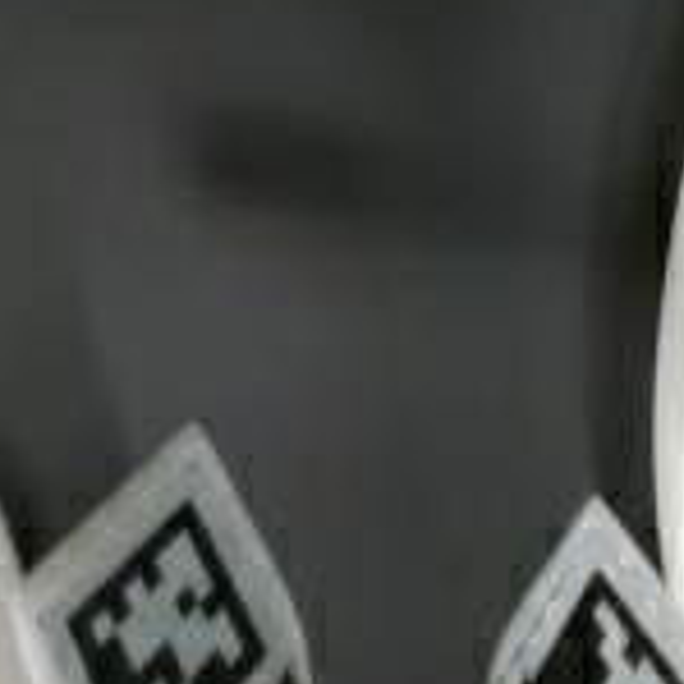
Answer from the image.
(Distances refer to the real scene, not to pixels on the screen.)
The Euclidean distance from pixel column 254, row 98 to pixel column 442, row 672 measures 3.6 in.
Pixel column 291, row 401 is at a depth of 6.5 in.
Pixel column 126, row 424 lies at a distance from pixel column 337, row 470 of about 1.9 in.
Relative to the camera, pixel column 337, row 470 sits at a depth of 6.7 in.
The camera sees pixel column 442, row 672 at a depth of 7.1 in.
